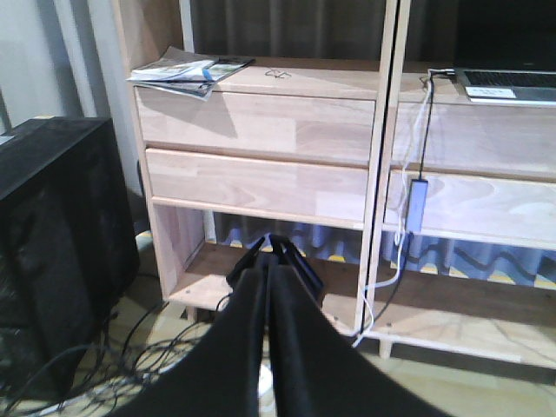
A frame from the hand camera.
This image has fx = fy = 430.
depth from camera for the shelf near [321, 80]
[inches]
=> 37.5 in or so.
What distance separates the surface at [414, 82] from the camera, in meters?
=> Roughly 0.918 m from the viewpoint.
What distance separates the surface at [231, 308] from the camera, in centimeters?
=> Approximately 9.2 cm.
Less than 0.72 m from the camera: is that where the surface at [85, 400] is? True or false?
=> false
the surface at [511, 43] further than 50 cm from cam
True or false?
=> true
